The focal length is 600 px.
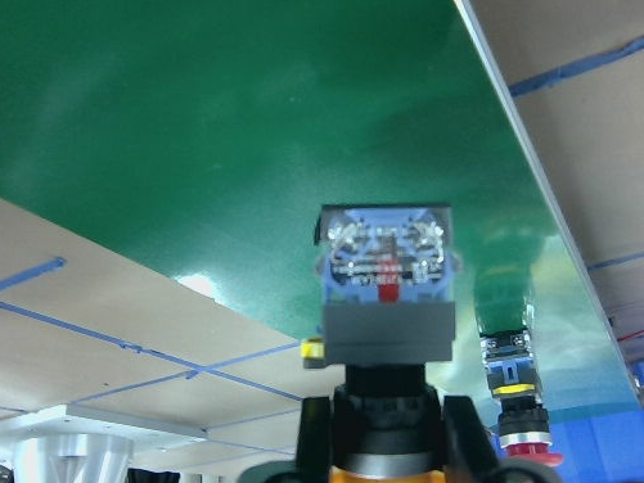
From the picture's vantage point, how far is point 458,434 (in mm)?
135

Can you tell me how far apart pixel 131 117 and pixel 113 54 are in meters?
0.023

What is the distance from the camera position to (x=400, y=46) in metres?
0.147

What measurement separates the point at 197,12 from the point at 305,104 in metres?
0.041

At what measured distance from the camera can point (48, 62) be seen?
0.470 feet

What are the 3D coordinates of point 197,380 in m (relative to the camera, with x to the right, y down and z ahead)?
(-0.132, 0.148, 0.644)

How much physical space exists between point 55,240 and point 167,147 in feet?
0.715

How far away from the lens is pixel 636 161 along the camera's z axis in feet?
1.080

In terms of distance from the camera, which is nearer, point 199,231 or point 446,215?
point 446,215

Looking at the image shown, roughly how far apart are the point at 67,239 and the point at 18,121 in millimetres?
214

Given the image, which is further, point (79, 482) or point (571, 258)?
point (79, 482)

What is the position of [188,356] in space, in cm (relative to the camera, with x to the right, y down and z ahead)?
(-12.6, 10.8, 57.2)

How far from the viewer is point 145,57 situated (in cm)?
14.5

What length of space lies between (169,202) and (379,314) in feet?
0.308

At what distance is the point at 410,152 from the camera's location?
18.8 cm

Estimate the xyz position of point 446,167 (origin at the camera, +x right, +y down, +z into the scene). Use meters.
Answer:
(0.042, -0.025, 0.197)

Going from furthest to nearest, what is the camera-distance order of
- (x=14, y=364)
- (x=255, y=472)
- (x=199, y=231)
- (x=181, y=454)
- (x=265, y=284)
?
(x=181, y=454), (x=14, y=364), (x=265, y=284), (x=199, y=231), (x=255, y=472)

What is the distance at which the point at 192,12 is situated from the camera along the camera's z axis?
0.440 feet

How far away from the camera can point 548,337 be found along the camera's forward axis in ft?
1.230

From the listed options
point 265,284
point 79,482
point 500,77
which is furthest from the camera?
point 79,482

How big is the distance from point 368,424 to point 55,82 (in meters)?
0.113

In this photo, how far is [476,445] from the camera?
13.0 centimetres

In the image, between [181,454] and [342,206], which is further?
[181,454]
